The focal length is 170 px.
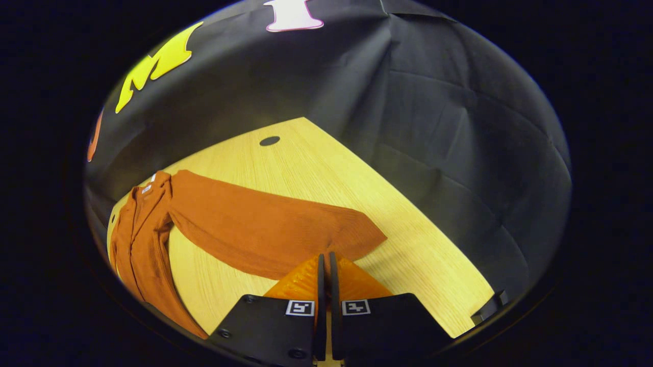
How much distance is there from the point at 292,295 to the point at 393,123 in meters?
0.675

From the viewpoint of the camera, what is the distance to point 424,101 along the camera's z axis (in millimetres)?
414

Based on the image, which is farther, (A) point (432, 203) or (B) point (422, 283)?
(A) point (432, 203)

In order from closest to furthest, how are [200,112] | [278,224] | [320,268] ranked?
[320,268] → [278,224] → [200,112]

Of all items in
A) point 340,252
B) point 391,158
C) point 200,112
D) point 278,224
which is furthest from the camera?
point 391,158

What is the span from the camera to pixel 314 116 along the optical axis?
0.502 meters

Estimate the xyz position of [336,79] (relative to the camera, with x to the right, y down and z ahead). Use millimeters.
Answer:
(29, -403, 419)

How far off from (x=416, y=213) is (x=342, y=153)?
0.578 ft

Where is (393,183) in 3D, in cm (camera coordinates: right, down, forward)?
(30.3, -2.7, 70.6)

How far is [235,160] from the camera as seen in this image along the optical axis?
30.7 centimetres

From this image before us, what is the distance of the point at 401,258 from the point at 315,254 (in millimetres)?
86

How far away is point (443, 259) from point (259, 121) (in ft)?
1.855

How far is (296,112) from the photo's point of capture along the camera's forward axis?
0.471 meters

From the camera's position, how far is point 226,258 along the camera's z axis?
5.60 inches

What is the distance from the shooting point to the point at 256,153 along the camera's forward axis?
321 millimetres

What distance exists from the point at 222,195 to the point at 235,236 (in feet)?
0.300

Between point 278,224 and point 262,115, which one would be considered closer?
point 278,224

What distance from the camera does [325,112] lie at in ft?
1.662

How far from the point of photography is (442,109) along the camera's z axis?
1.238 ft

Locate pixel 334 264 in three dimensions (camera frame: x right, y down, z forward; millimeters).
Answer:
(5, 65, 111)

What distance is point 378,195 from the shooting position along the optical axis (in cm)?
20.4

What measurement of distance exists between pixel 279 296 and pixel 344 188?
6.80 inches

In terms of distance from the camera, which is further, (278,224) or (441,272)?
(278,224)
